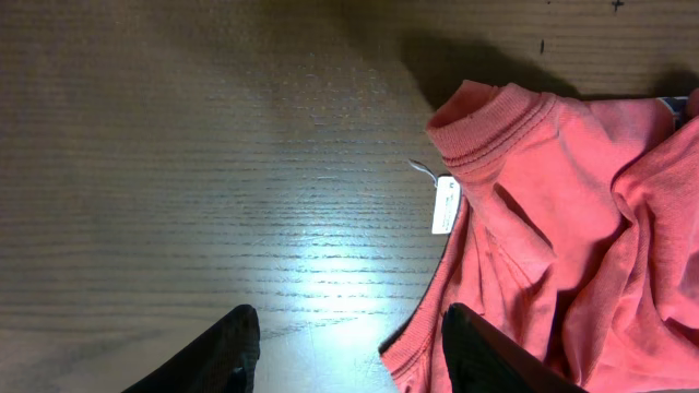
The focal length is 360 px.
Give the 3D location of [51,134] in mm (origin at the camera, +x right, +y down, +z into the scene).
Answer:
(-135, -28, 158)

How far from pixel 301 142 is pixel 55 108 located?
10.9 centimetres

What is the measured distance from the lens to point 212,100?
6.30 inches

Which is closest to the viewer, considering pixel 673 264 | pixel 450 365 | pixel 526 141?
pixel 450 365

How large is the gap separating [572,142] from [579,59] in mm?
48

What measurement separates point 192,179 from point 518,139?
0.14 metres

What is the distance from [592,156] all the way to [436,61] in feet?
0.27

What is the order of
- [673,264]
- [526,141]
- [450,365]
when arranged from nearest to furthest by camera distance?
[450,365] < [526,141] < [673,264]

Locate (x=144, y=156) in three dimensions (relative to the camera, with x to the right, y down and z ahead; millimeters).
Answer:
(-97, -19, 165)

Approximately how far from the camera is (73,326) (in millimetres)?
189

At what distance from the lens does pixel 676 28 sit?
0.556 feet

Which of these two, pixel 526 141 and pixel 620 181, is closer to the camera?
pixel 526 141

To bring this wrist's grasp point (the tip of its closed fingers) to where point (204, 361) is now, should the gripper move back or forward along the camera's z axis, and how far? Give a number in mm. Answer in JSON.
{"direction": "back", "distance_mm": 32}

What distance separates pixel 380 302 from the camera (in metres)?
0.20

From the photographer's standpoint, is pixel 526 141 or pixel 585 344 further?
pixel 585 344

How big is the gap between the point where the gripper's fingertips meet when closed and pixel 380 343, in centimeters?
13.0

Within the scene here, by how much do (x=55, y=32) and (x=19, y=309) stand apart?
141 mm

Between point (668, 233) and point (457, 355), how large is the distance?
5.54 inches

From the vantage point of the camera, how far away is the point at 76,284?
18.1cm

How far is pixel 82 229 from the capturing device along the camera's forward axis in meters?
0.17

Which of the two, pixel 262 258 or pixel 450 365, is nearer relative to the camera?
pixel 450 365

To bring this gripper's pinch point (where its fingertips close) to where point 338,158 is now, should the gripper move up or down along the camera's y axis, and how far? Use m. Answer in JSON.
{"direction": "up", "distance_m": 0.052}

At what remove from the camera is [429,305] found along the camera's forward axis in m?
0.20

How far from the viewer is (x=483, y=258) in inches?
7.05

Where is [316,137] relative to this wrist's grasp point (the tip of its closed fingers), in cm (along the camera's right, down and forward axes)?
(-1.6, -6.2, 7.4)

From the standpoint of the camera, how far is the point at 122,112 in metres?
0.16

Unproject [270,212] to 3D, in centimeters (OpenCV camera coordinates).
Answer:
(-4.2, 0.8, 17.9)
